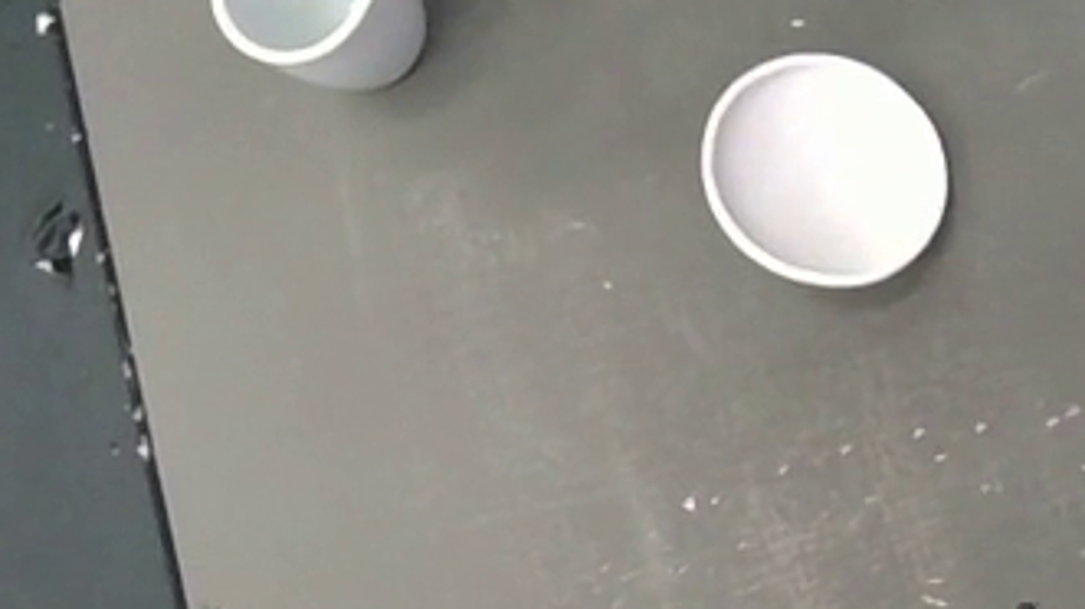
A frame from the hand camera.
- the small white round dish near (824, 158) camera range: 27.6 cm
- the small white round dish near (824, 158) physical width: 5.3 cm
